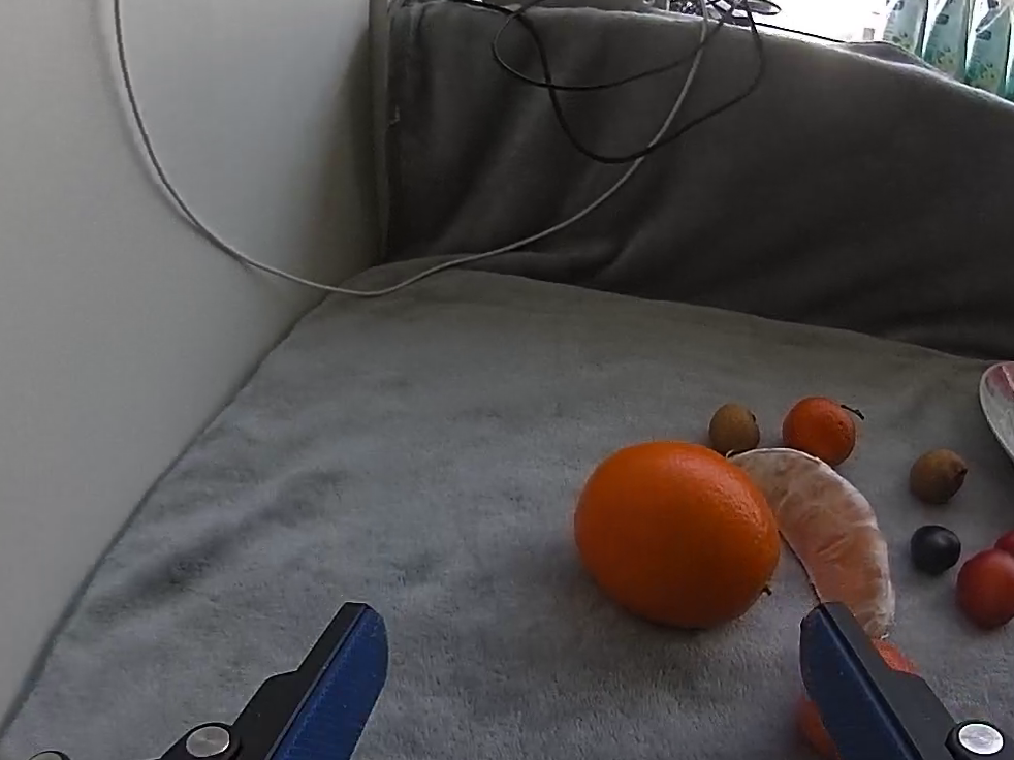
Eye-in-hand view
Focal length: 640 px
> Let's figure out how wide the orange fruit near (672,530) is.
7.1 centimetres
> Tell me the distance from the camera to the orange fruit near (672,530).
20.2 centimetres
